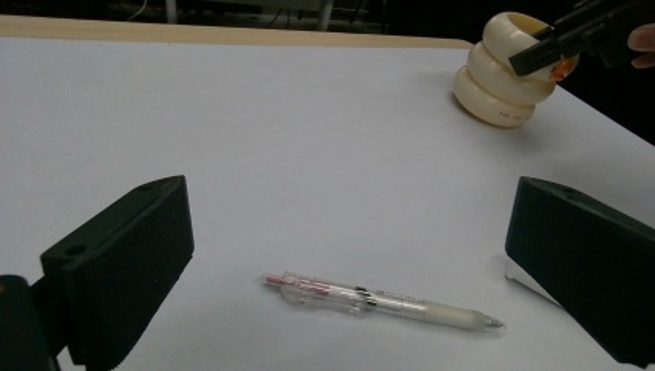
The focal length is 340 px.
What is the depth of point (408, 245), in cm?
24.1
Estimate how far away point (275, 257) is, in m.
0.21
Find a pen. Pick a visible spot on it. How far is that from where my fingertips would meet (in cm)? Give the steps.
Where the fingertips would meet: pixel (357, 191), depth ≈ 11.2 cm
Pen: pixel (306, 289), depth ≈ 19.0 cm
Forward = object depth - fingertip depth = 19.0 - 11.2 = 7.8 cm
Right of the fingertips ≈ -2.2 cm
Down from the fingertips ≈ 5.7 cm
Distance = √(forward² + right² + down²) = √(7.8² + (-2.2)² + 5.7²) = 9.9 cm
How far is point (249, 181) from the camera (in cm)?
24.9
